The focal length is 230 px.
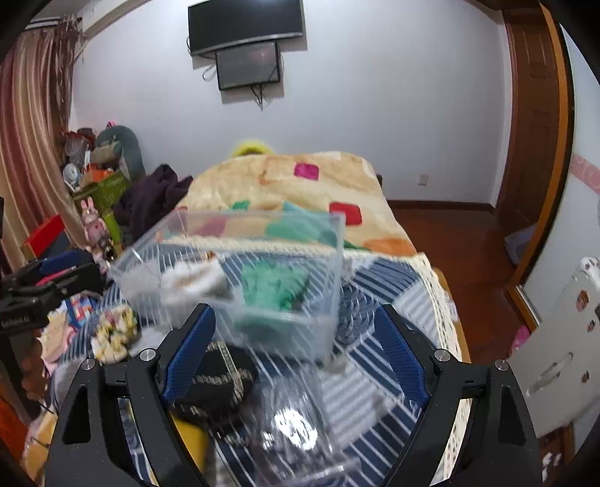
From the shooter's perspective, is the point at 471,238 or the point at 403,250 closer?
the point at 403,250

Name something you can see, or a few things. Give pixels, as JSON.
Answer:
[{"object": "wall-mounted television", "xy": [246, 24]}, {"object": "clear box", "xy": [240, 277]}, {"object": "wooden door", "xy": [534, 112]}]

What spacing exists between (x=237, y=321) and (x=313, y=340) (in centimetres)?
6.4

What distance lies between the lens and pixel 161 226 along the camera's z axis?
0.297m

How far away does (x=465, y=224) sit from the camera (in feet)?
4.826

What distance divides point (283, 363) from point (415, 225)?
1596 millimetres

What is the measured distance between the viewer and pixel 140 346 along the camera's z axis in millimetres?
210

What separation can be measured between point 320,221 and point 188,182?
2.589 ft

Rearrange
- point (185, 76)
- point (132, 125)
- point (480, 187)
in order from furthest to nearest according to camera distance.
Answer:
point (480, 187), point (132, 125), point (185, 76)

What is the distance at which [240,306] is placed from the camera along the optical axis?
169 mm

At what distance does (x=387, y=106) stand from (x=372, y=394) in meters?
1.616

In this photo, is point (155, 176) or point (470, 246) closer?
point (155, 176)

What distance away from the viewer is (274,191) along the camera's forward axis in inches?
26.24

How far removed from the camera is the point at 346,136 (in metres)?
1.391

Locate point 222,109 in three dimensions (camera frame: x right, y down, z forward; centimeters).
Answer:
(-46.6, -92.6, 129.0)

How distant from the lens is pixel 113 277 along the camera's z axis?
0.666 ft

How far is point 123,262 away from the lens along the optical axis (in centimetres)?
22.6

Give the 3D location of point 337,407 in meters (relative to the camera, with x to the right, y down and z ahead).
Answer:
(0.038, 0.134, 0.160)
